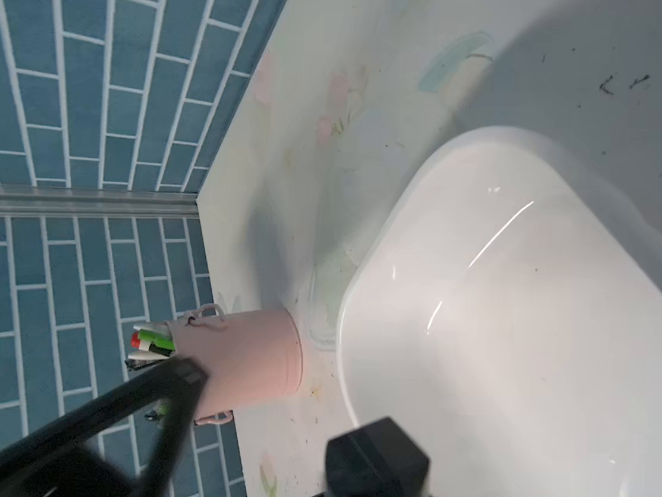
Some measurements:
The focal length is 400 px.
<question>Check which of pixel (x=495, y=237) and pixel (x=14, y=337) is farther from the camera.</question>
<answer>pixel (x=14, y=337)</answer>
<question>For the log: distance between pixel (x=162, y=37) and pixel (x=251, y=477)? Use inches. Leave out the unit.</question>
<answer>20.7</answer>
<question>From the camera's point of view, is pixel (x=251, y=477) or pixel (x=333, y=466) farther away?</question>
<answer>pixel (x=251, y=477)</answer>
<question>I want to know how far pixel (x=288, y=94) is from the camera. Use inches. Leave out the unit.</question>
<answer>16.2</answer>
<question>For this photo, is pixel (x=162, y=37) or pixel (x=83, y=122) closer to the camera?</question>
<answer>pixel (x=162, y=37)</answer>
